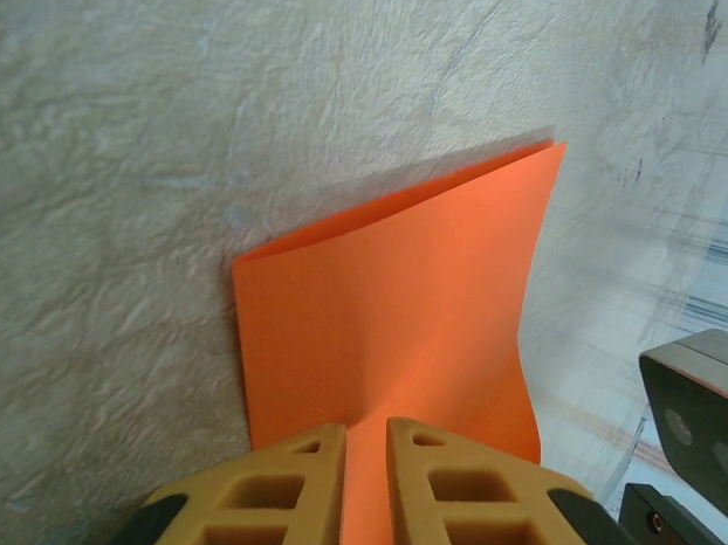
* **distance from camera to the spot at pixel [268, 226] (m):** 0.064
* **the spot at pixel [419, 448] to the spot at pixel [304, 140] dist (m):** 0.053
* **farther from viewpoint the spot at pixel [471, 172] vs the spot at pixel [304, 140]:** spot at pixel [471, 172]
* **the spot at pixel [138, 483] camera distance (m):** 0.063
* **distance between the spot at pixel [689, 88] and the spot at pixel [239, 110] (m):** 0.235
